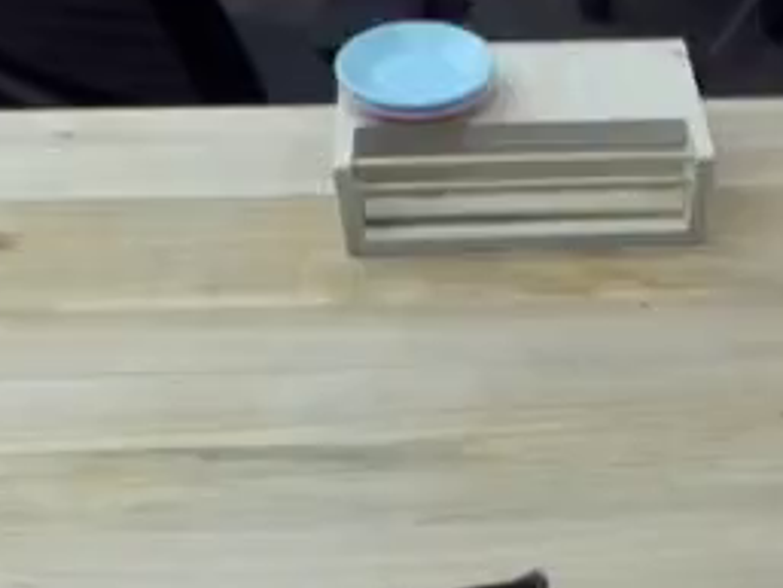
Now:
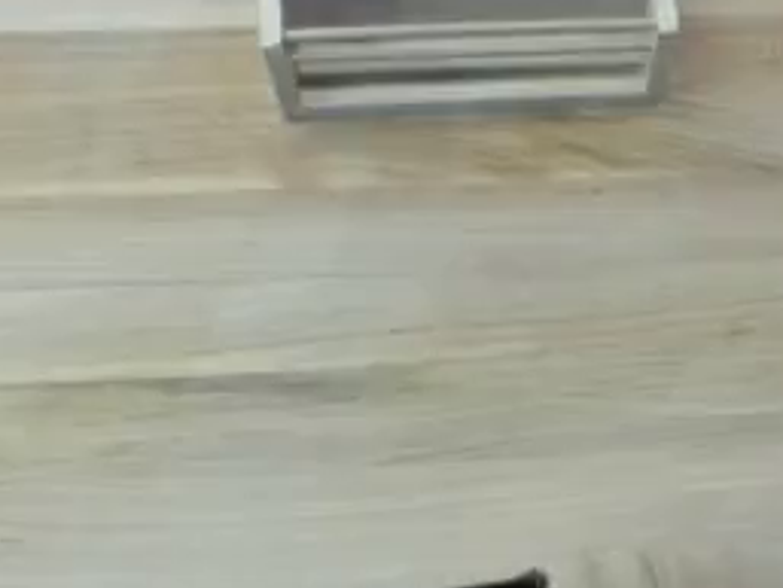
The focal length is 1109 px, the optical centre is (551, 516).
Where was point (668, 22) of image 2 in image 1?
[705, 153]
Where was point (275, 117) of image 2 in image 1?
[341, 253]
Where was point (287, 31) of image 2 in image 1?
[356, 160]
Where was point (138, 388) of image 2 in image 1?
[179, 456]
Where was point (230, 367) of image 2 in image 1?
[273, 439]
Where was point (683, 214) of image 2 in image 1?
[728, 323]
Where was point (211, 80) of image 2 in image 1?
[285, 228]
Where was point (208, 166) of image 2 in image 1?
[273, 287]
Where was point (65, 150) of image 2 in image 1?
[142, 276]
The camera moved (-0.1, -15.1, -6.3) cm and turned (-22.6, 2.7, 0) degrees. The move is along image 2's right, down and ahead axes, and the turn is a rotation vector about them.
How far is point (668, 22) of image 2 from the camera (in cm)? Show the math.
Same point in image 1: (705, 153)
Lens distortion: small
Corrected for the turn = (705, 153) rotated by (22.6, -2.7, 0) degrees = (683, -434)
Disparity in y = -434 - 22 = -456 px
Pixels from centre = -434 - 516 = -950 px
Depth = (focal length × move down - pixels from centre × move ahead) / disparity = (1109 × (-15.1) - (-950) × (-6.3)) / (-456) = (-16745.9 - 5985) / (-456) = -22730.9 / (-456) = 49.8 cm
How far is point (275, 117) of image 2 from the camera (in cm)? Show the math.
Same point in image 1: (341, 253)
Lens distortion: small
Corrected for the turn = (341, 253) rotated by (22.6, -2.7, 0) degrees = (237, -295)
Disparity in y = -295 - 117 = -412 px
Pixels from centre = -295 - 516 = -811 px
Depth = (focal length × move down - pixels from centre × move ahead) / disparity = (1109 × (-15.1) - (-811) × (-6.3)) / (-412) = (-16745.9 - 5109.3) / (-412) = -21855.2 / (-412) = 53.0 cm
